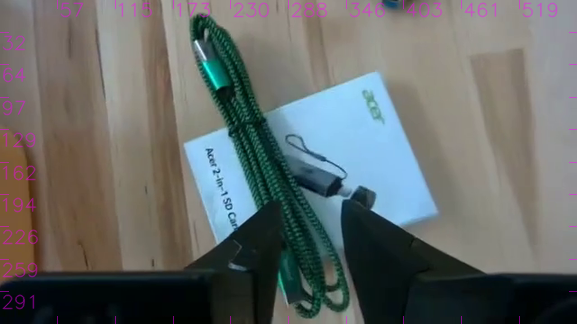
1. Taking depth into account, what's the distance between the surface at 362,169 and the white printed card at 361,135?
0.7 inches
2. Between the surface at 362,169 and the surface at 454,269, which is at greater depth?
The surface at 362,169
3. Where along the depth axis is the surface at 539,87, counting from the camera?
6.4 inches
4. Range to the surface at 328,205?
6.1 inches
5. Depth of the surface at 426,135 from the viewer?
6.5 inches
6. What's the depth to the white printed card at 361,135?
6.2 inches
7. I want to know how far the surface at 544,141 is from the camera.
6.3 inches
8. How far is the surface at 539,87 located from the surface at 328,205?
5.4 inches
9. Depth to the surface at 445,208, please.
6.4 inches
